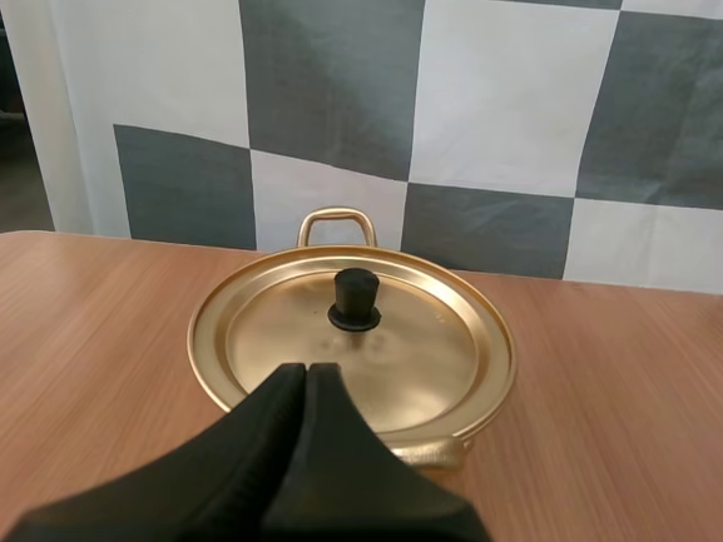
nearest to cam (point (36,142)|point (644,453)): point (644,453)
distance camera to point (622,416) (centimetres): 31.5
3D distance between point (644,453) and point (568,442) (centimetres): 4.5
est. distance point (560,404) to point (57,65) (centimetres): 53.3
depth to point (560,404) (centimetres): 32.0
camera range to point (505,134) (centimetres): 42.6
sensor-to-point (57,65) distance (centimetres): 46.3
